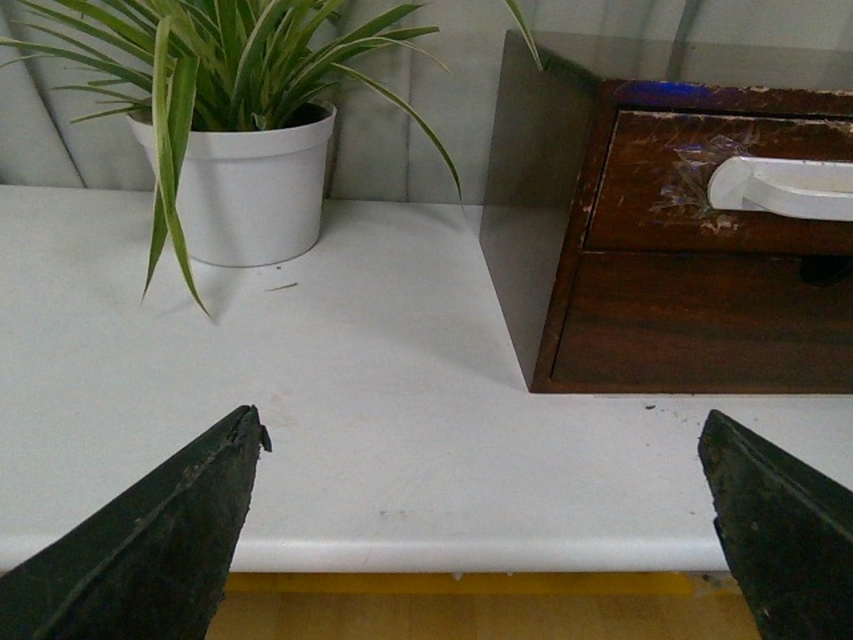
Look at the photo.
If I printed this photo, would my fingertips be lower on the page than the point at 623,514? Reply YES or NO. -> NO
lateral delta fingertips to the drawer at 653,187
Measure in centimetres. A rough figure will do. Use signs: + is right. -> +12
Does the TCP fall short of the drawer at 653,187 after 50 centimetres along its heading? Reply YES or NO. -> NO
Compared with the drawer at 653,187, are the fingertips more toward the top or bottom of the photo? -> bottom
